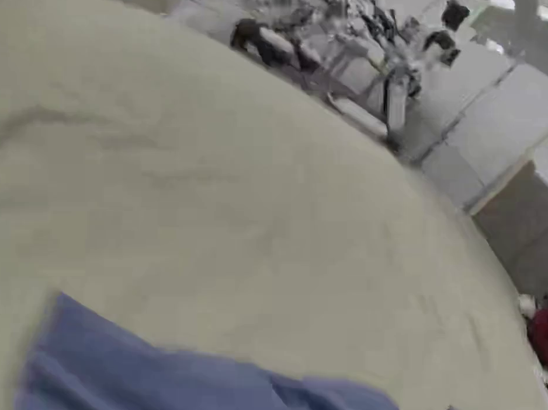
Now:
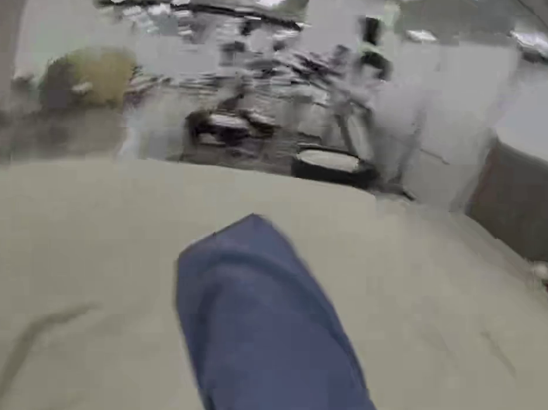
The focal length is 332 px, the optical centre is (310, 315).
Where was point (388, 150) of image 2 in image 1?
[417, 132]
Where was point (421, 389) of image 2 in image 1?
[417, 346]
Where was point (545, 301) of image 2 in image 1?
[522, 329]
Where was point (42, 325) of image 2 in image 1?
[34, 119]
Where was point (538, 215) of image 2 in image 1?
[542, 249]
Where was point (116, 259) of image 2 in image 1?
[140, 93]
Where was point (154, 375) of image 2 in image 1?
[146, 212]
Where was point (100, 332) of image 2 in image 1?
[98, 147]
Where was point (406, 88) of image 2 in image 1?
[459, 85]
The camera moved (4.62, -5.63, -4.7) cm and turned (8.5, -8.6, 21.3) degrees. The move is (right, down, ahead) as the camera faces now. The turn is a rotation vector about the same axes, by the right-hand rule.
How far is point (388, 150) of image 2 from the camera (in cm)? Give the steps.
Match in image 1: (417, 132)
Lens distortion: too large to triangulate
Depth by eye ~ 339.9 cm
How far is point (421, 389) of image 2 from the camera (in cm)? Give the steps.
Match in image 1: (417, 346)
Lens distortion: too large to triangulate
Depth by eye ~ 35.3 cm
